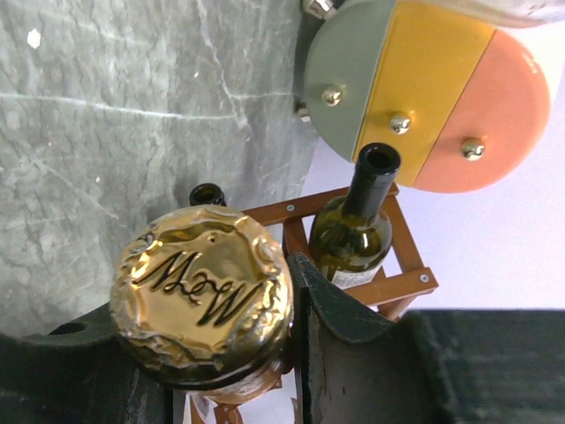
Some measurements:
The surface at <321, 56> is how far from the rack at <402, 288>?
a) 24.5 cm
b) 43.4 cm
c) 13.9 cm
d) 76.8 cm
a
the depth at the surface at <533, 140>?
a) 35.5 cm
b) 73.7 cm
a
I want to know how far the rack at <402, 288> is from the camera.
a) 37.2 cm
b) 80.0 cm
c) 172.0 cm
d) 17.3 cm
a
